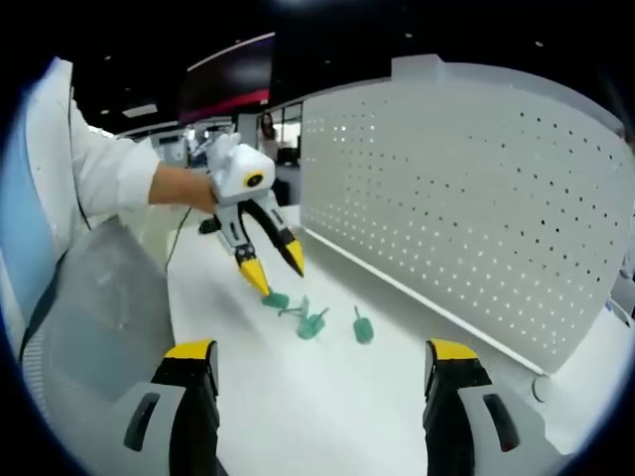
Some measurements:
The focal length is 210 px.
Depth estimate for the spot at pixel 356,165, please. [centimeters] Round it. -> 39 cm.
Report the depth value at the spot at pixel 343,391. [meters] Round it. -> 0.20 m.
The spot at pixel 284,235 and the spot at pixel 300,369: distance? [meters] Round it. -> 0.17 m.
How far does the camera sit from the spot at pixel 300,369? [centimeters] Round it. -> 22 cm.
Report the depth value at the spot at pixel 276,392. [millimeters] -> 189 mm.
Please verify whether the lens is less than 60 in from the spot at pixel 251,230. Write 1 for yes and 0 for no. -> 1
